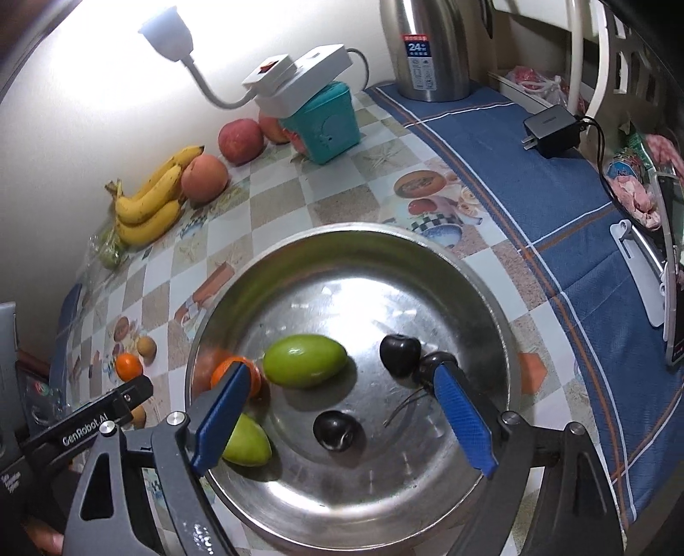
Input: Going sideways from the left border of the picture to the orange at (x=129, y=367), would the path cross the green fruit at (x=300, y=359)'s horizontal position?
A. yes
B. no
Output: B. no
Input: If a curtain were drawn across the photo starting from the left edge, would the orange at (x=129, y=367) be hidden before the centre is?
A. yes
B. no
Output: A. yes
